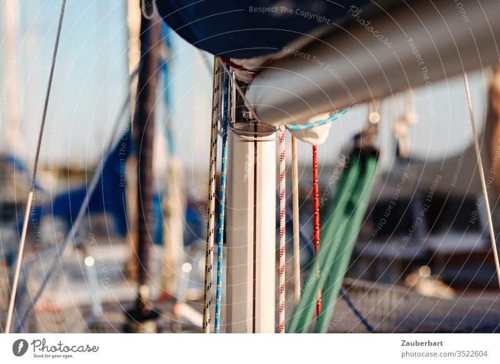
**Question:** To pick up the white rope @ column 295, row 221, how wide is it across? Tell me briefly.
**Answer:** 0.01 m, roughly.

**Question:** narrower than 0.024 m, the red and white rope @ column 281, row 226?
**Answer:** Yes

